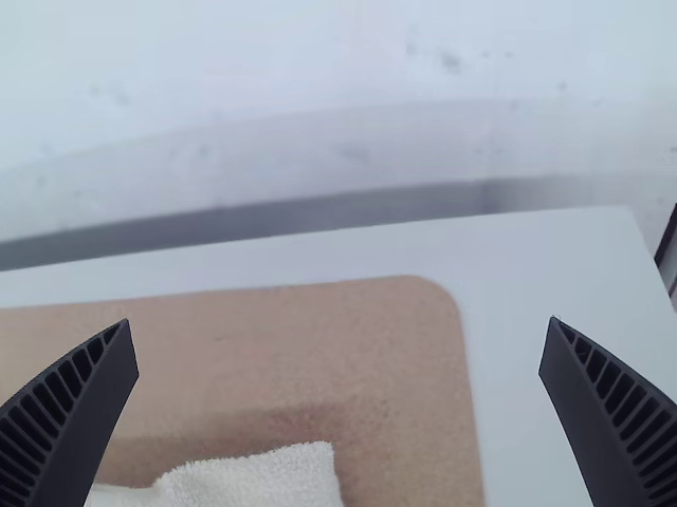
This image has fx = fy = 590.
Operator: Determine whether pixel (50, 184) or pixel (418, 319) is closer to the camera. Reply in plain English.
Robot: Comparing how far pixel (50, 184) and pixel (418, 319) are from the camera, the nearer is pixel (418, 319).
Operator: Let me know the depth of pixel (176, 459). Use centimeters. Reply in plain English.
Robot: Looking through the camera, pixel (176, 459) is about 36.1 centimeters away.
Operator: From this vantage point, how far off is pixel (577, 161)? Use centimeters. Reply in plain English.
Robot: As far as I can tell, pixel (577, 161) is 75.9 centimeters from the camera.
